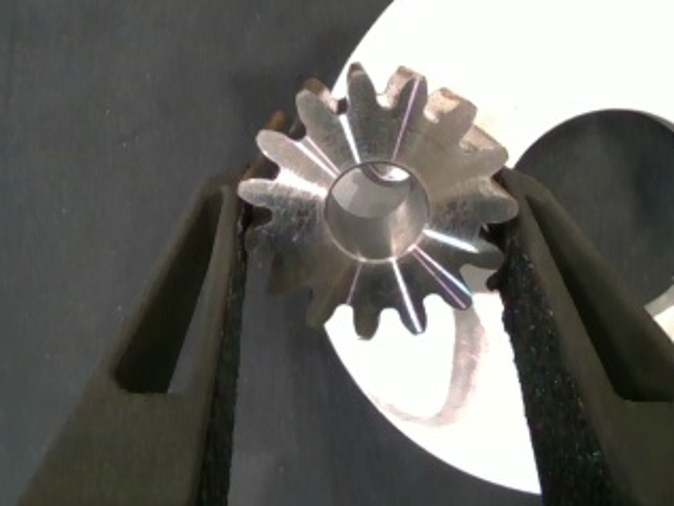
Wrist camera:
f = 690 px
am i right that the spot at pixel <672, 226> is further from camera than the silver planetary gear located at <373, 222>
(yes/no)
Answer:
yes
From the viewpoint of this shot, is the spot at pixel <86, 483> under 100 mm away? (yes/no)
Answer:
yes
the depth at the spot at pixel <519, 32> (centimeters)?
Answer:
14
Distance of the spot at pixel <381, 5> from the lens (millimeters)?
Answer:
150
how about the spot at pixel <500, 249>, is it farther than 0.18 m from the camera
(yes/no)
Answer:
no
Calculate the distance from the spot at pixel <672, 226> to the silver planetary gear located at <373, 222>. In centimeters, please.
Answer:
9
